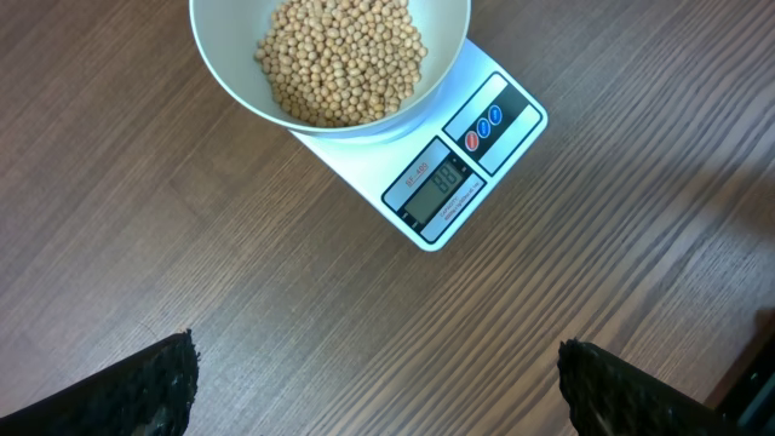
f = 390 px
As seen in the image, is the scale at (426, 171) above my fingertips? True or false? true
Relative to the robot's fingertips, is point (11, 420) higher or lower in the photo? lower
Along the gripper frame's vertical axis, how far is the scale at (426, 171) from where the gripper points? down by 0.029 m
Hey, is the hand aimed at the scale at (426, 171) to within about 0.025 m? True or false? false
